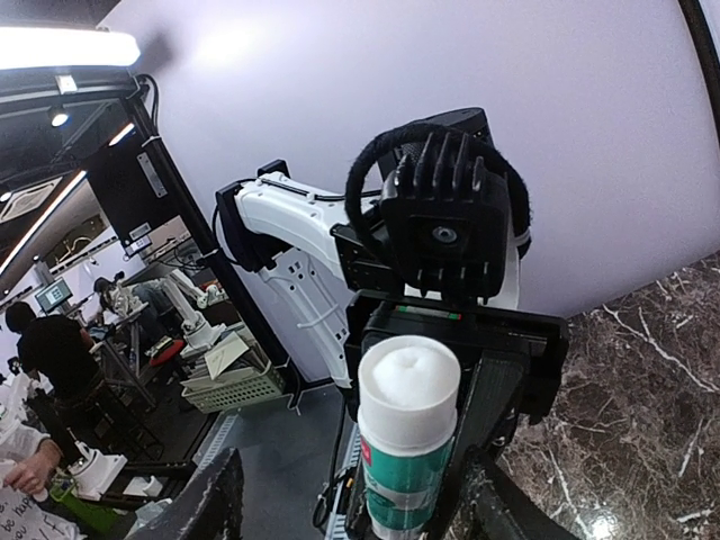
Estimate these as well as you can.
Question: Please compare the point at <225, 431> and the point at <311, 477> and say which is nearer to the camera.
Answer: the point at <311, 477>

Question: For this image, determine the depth of the point at <217, 68>.
Answer: 0.585 m

Question: Tell me how far into the scene the point at <467, 496> sits, measured from the camera.
Answer: 0.078 m

Question: Am I right that the point at <606, 471> is closer to the camera than the point at <308, 402>, or not? (Y/N)
Answer: Y

Question: From this vantage point, how far off is the point at <327, 154>?
Answer: 0.620 m

Question: Based on this photo, what's the distance between the point at <311, 477> and the point at <308, 402>?
Answer: 0.214 m

